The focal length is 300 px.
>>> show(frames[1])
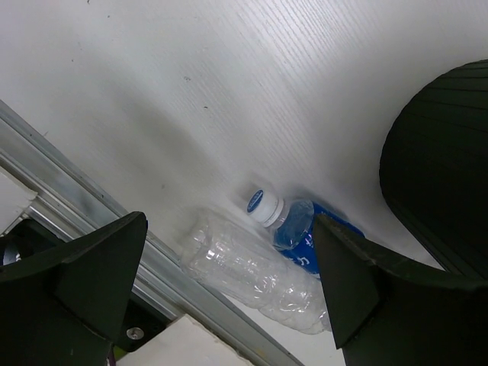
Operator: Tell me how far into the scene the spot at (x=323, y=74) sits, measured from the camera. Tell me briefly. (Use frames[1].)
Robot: Roughly 26.3 cm.
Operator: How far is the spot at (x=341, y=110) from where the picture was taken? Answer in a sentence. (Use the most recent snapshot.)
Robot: It's 27.7 cm away.
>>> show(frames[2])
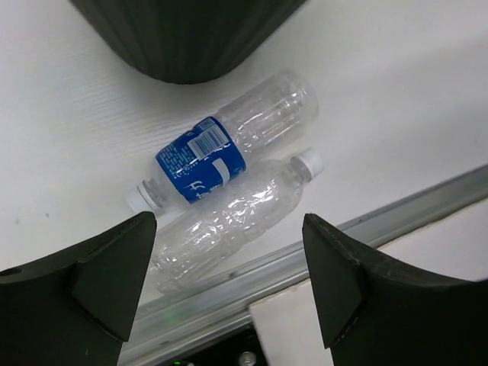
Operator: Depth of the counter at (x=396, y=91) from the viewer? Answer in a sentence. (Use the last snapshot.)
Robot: It's about 37.2 cm away.
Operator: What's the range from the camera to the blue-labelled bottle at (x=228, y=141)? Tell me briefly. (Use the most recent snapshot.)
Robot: Roughly 27.6 cm from the viewpoint.
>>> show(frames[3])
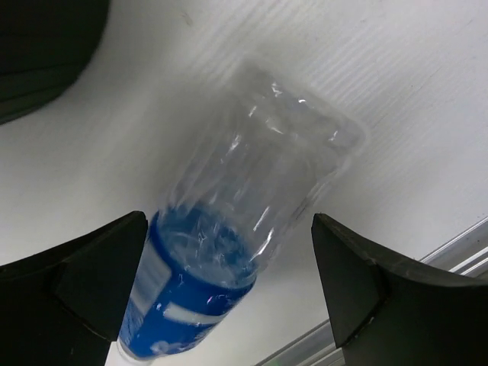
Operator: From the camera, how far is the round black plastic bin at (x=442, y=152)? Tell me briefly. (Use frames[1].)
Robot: Roughly 22.3 cm.
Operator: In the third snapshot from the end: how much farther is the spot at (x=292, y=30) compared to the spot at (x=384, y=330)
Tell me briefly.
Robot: About 17.3 cm.
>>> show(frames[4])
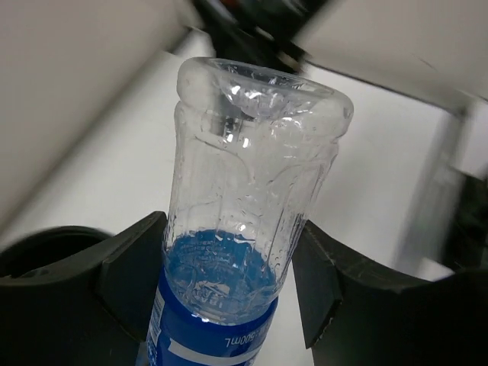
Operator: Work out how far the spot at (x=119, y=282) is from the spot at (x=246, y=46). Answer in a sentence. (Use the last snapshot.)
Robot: They're about 19.8 cm apart.
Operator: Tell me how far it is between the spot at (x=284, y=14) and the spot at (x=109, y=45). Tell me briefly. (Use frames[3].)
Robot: 8.9 cm or so.
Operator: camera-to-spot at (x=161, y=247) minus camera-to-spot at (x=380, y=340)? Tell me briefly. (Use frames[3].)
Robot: 5.4 cm farther.
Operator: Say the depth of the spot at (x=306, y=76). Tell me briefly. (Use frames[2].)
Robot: Somewhere near 34.7 cm.
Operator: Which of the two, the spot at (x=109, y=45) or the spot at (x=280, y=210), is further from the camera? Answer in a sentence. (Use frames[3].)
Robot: The spot at (x=280, y=210) is farther.
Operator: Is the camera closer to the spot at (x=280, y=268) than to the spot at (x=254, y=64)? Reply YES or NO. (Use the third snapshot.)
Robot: NO.
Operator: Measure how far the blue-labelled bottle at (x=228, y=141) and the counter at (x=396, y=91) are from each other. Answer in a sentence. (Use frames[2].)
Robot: They're about 24.2 cm apart.
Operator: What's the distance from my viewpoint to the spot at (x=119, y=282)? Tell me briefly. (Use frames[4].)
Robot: 9.3 cm from the camera.
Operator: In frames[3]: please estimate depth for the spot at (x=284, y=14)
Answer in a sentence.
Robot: The depth is 14.1 cm.
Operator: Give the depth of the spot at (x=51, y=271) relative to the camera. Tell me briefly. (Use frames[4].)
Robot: 7.7 cm from the camera.
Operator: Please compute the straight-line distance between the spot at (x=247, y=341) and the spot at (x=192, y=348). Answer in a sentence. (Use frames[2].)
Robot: I'd say 6.6 cm.
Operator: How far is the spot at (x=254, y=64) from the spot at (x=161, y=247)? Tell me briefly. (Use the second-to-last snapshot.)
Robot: Roughly 10.0 cm.
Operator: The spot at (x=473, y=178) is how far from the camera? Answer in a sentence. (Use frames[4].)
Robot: Its depth is about 58.8 cm.
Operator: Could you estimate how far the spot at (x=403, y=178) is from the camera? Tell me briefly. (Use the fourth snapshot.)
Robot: Roughly 60.2 cm.
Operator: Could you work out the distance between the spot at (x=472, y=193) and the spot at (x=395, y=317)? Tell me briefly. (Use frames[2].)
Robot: Roughly 45.7 cm in a straight line.
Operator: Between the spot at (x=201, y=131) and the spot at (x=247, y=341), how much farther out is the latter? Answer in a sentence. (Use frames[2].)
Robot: The spot at (x=247, y=341) sits 7.8 cm further back.
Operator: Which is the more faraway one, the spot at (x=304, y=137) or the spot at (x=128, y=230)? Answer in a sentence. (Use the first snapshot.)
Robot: The spot at (x=304, y=137) is the more distant one.
